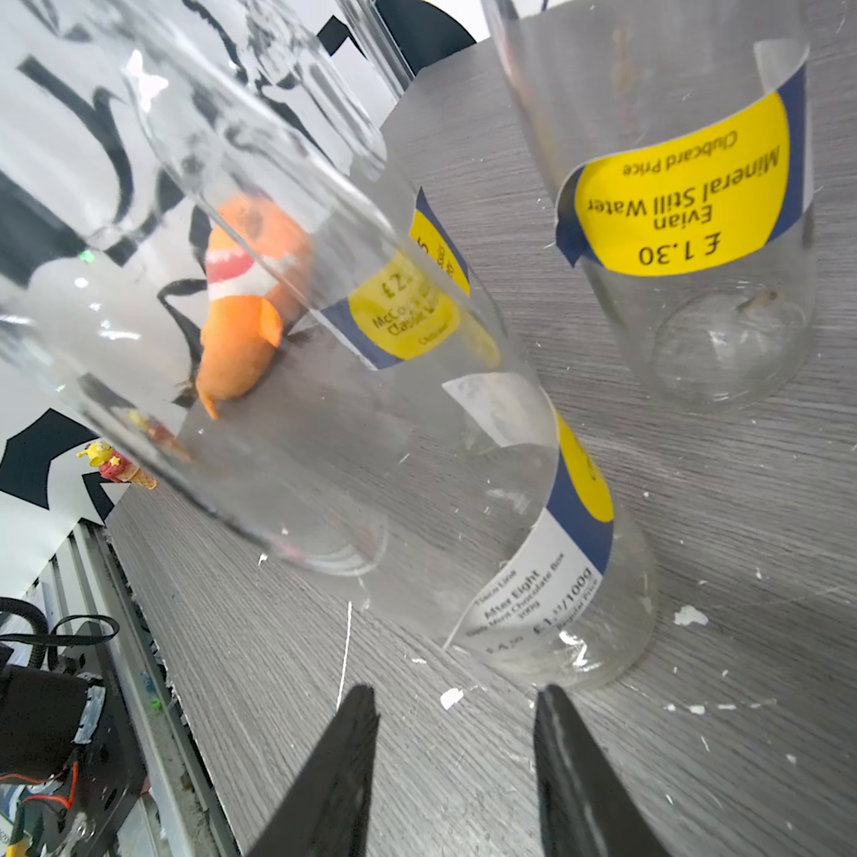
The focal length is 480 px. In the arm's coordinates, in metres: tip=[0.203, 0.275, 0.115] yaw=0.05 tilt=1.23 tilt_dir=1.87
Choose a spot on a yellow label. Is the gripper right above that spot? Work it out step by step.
Yellow label: at (585, 477)
Going straight down, the gripper lands at: (637, 767)
Offset right in the image ≈ 0.026 m (measured parallel to the ground, though from here the point appears left of the landing spot)
Offset up in the image ≈ 0.051 m
Image right, in the arm's axes = (cos(yaw), sin(yaw)) = (cos(0.05), sin(0.05)) = (0.999, 0.050)
Image up, in the arm's axes = (-sin(yaw), cos(yaw)) = (-0.050, 0.999)
Move = offset right * image right + offset up * image up = 0.026 * (0.999, 0.050) + 0.051 * (-0.050, 0.999) = (0.023, 0.052) m
Target = tip + move = (0.203, 0.275) + (0.023, 0.052) = (0.226, 0.327) m
Distance to move = sqrt(0.023^2 + 0.052^2) = 0.057 m
Lined up (within 0.02 m)? 0.057 >= 0.02, so no
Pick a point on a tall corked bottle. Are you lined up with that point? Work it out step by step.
Tall corked bottle: at (670, 117)
Going straight down, the gripper lands at: (637, 767)
Offset right in the image ≈ 0.074 m
Offset up in the image ≈ 0.098 m
Image right, in the arm's axes = (cos(yaw), sin(yaw)) = (cos(0.05), sin(0.05)) = (0.999, 0.050)
Image up, in the arm's axes = (-sin(yaw), cos(yaw)) = (-0.050, 0.999)
Move = offset right * image right + offset up * image up = 0.074 * (0.999, 0.050) + 0.098 * (-0.050, 0.999) = (0.069, 0.102) m
Target = tip + move = (0.203, 0.275) + (0.069, 0.102) = (0.272, 0.377) m
Distance to move = sqrt(0.069^2 + 0.102^2) = 0.123 m
Lined up (within 0.02 m)? 0.123 >= 0.02, so no
